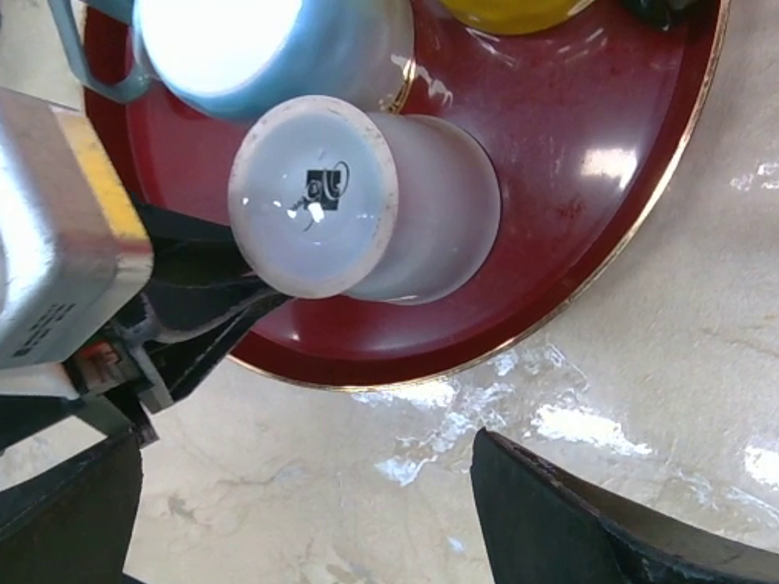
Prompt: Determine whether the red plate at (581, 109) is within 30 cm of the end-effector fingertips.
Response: yes

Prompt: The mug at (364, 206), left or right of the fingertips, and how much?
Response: right: 1.9 cm

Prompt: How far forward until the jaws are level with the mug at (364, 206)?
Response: ~8.2 cm

